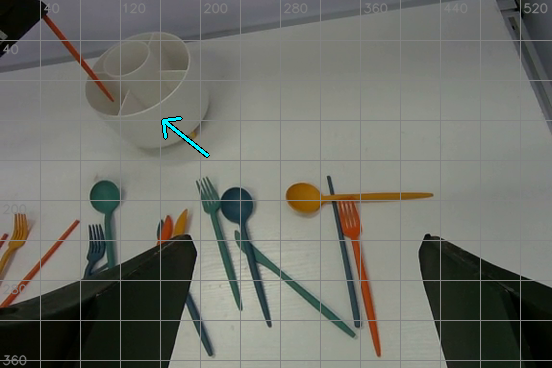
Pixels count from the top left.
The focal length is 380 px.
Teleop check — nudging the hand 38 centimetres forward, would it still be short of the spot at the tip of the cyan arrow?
No.
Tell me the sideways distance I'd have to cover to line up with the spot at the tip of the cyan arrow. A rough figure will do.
18 centimetres left.
